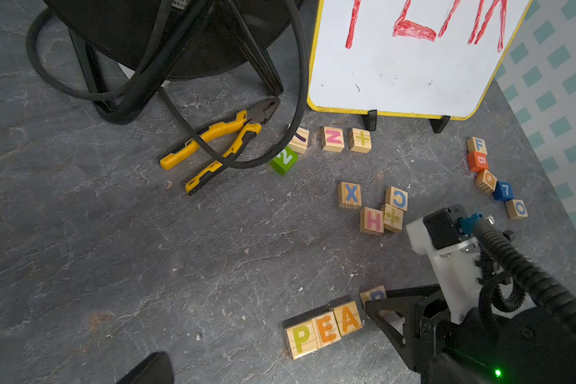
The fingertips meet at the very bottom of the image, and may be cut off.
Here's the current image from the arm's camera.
<question>How far are the tips of the gripper jaws from the whiteboard at (407, 70) (mm)?</question>
<answer>416 millimeters</answer>
